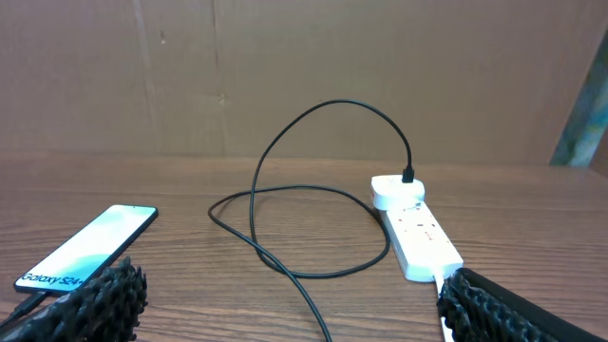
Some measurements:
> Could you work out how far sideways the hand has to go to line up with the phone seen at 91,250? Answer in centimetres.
25.2 cm left, more or less.
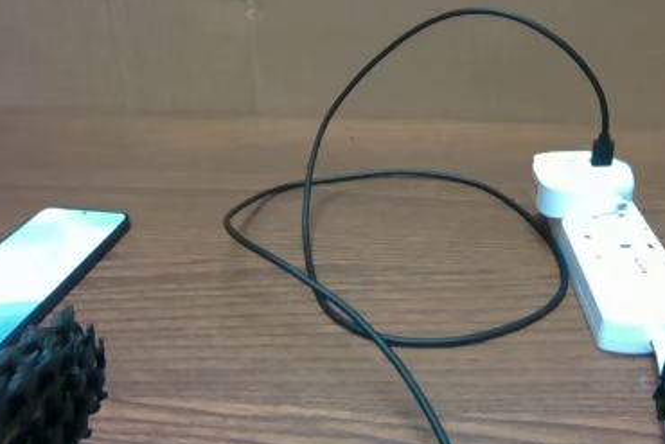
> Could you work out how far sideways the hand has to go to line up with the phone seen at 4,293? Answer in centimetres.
25.0 cm left, more or less.
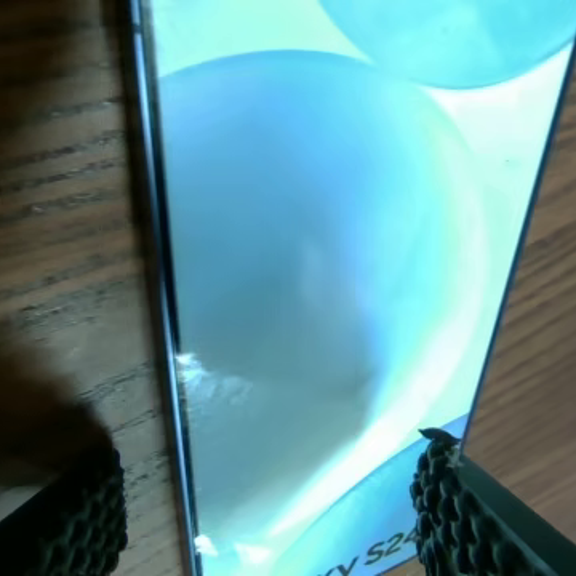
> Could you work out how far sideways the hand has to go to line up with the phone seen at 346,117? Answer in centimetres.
1.4 cm right, more or less.
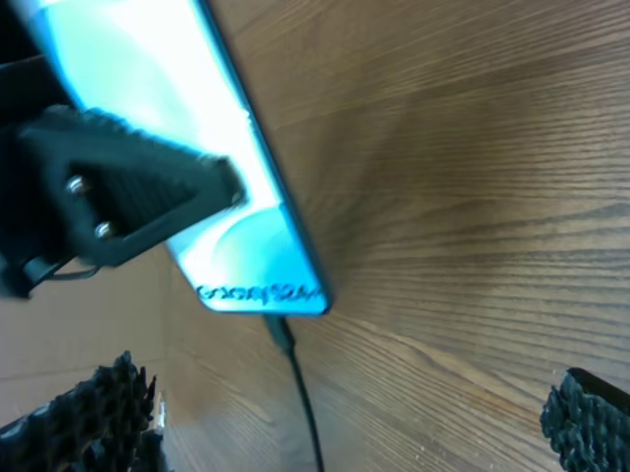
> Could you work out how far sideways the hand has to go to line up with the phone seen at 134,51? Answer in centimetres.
7.5 cm left, more or less.
